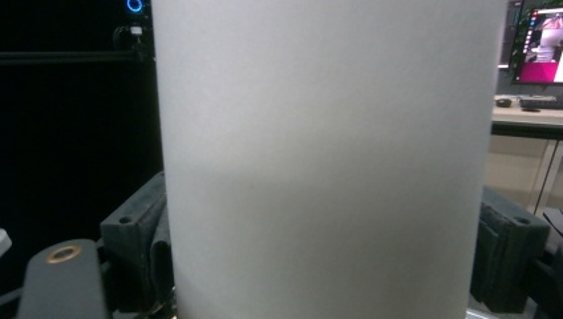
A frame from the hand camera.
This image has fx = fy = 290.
Can you measure point (483, 253) to point (523, 19) (centimeters)? Format: JSON Answer: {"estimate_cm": 187.7}
whats closer to the camera point (523, 19) or point (80, 39)
Format: JSON Answer: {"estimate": "point (80, 39)"}
What's the camera's distance to point (483, 253) (centimeters)? Format: JSON Answer: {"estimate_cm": 7.0}
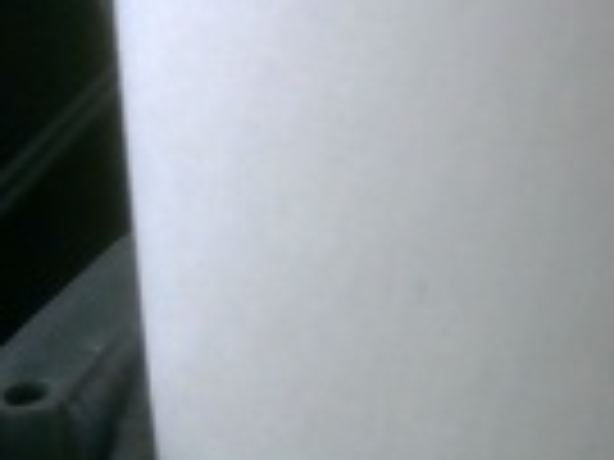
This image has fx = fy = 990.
Can you measure point (79, 348) to point (43, 120) (centimeters)? Format: JSON Answer: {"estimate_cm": 140.4}
whats closer to the camera point (156, 20) or point (2, 125)
Format: JSON Answer: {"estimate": "point (156, 20)"}
What's the camera's distance to point (43, 120) (centimeters)? Format: JSON Answer: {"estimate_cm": 143.4}
